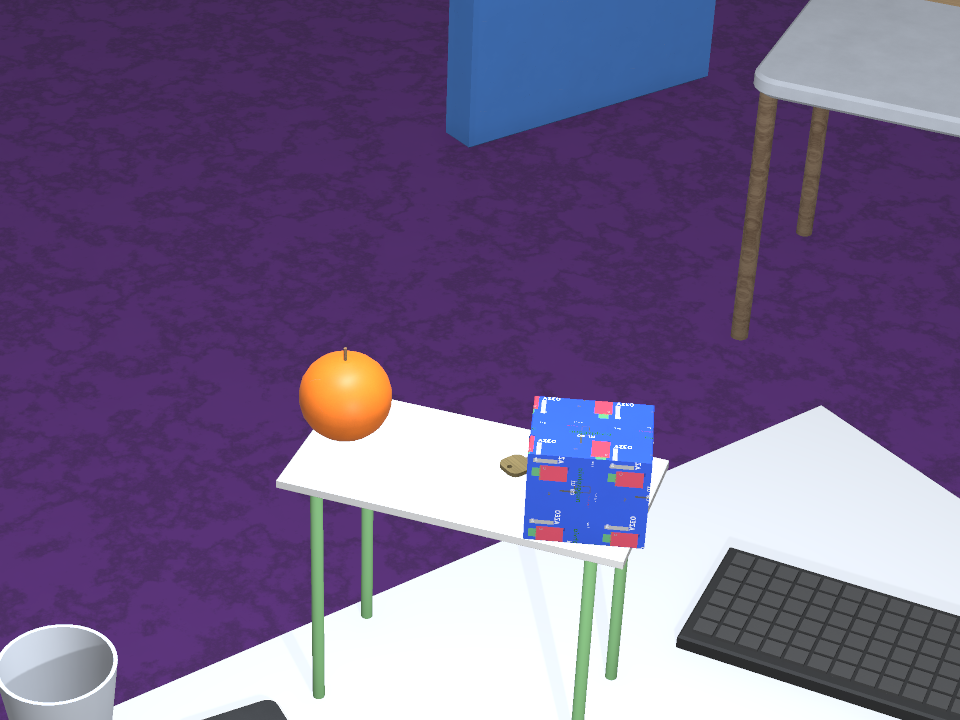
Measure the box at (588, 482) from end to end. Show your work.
True size ≈ 9.9 cm
Endpoints: (583, 543), (595, 401)
Apparent size = √((595 − 583)² + (543 − 401)²) = 143 px
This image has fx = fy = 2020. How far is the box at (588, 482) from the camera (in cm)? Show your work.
Distance = focal length × true size / apparent size = 2020 × 9.9 / 143 = 139.8 cm
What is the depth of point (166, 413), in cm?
302.0
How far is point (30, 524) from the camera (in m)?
2.784
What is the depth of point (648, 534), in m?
1.742
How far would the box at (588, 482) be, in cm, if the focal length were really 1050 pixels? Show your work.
Distance = focal length × true size / apparent size = 1050 × 9.9 / 143 = 72.7 cm
